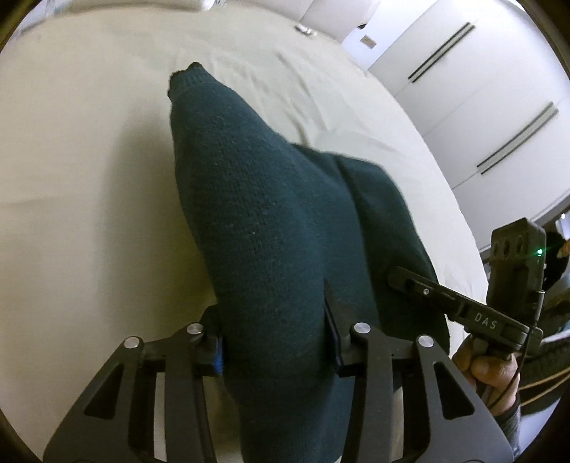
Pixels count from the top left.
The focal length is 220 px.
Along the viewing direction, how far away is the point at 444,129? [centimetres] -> 131.9 centimetres.
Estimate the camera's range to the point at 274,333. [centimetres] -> 7.8 centimetres.
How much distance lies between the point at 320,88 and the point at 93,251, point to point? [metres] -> 0.666 metres.
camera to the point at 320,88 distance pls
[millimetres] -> 552 millimetres.
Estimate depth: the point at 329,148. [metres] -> 0.403 metres.
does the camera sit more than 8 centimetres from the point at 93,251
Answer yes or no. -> Yes.
